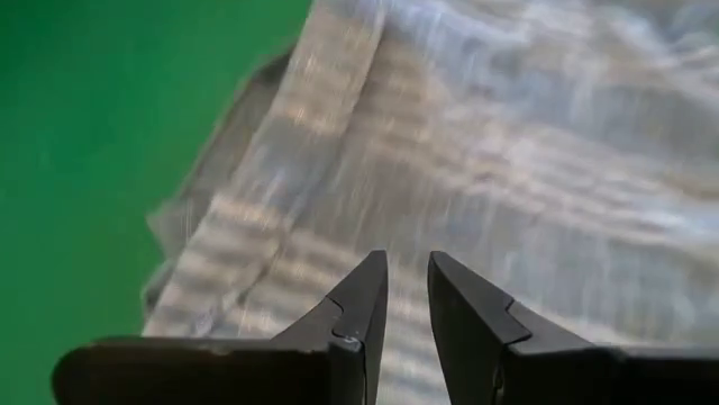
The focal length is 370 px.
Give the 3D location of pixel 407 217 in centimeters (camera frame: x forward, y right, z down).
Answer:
(24.7, 3.0, 0.8)

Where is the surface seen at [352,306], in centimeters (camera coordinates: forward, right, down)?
(7.1, -0.2, 1.9)

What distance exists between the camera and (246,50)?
11.86 inches

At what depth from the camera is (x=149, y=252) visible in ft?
0.776

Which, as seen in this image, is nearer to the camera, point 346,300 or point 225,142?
point 346,300

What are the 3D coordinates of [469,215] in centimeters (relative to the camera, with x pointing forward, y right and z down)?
(25.7, 7.5, 0.6)

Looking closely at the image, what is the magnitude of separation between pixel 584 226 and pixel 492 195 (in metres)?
0.071

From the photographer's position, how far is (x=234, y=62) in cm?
29.6

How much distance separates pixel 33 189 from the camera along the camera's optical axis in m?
0.244

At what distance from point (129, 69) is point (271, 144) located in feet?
0.437

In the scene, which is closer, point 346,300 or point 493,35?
point 346,300

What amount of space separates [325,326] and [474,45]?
301 millimetres

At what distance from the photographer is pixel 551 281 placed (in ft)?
0.810

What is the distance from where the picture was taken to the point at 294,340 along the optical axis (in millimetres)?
58

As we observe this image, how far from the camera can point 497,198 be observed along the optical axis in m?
0.264

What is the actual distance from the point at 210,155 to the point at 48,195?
10.8 cm

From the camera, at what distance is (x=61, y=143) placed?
257 millimetres

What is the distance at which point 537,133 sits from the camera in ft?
0.946

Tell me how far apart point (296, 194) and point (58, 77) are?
210 mm

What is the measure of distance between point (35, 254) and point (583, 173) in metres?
0.387

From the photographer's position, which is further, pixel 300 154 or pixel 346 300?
pixel 300 154
